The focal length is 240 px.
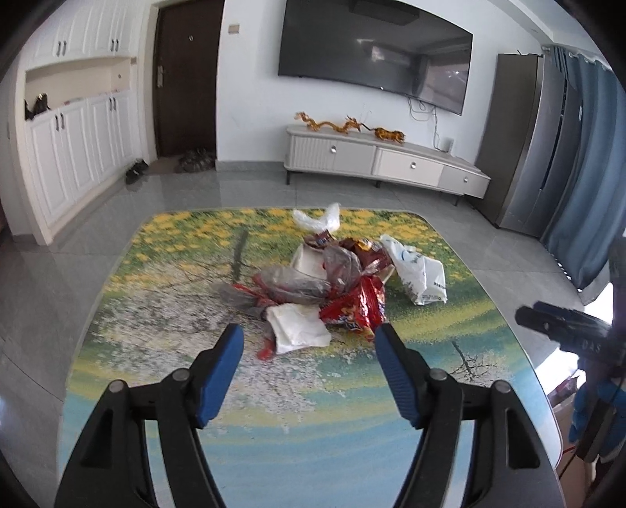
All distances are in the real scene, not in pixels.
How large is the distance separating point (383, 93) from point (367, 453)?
2.037m

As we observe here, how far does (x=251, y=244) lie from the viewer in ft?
1.161

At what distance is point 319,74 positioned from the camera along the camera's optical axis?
1312 mm

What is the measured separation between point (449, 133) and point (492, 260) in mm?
1216

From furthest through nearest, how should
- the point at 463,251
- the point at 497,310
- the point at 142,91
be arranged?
the point at 142,91
the point at 463,251
the point at 497,310

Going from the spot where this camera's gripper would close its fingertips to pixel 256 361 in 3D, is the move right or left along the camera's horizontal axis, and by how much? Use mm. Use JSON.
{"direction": "left", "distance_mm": 51}

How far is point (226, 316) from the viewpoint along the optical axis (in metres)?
0.251

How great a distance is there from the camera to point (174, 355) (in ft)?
0.666

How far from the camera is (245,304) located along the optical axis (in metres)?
0.267

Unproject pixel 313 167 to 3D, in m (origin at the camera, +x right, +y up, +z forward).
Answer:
(0.027, 0.668, 1.580)

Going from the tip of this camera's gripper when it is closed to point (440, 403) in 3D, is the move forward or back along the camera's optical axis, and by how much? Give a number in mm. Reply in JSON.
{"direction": "back", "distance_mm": 74}

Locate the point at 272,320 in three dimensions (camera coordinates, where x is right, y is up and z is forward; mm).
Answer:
(-35, -53, 215)

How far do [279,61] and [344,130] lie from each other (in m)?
0.720

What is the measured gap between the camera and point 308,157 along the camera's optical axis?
1.530 m

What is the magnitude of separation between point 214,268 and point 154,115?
8.850 ft

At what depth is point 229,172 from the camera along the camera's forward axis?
178.2 cm

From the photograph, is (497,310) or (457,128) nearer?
(497,310)

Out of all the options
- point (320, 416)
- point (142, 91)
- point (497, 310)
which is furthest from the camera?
point (142, 91)

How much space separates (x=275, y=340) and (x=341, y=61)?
1842 millimetres

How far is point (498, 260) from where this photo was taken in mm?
1255

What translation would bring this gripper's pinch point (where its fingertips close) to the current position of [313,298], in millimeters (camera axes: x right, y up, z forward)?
(4, -2, 119)

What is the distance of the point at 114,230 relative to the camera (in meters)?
1.107

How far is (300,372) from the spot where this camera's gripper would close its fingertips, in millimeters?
105

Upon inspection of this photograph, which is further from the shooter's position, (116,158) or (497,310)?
(116,158)

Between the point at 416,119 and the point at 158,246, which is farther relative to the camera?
the point at 416,119

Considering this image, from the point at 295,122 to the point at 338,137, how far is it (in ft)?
1.328

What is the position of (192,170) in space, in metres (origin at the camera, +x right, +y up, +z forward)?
(-1.001, 0.790, 1.767)
